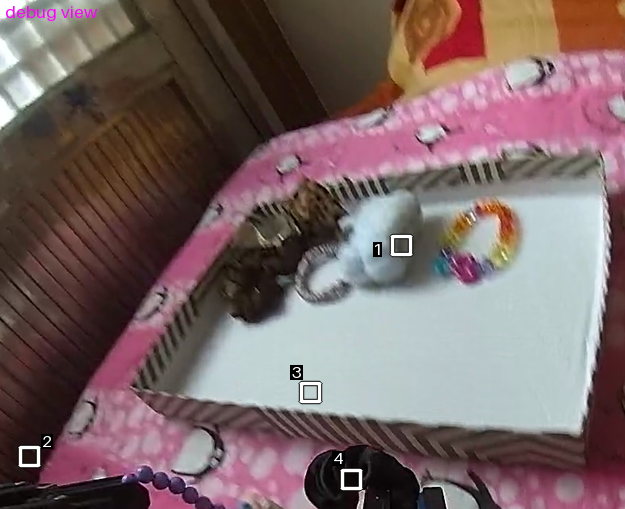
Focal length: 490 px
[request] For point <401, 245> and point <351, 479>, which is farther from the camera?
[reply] point <401, 245>
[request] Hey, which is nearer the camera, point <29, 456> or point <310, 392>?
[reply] point <310, 392>
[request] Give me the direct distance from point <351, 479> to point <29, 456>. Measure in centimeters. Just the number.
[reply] 58.1
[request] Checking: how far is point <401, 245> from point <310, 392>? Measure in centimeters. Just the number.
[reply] 11.9
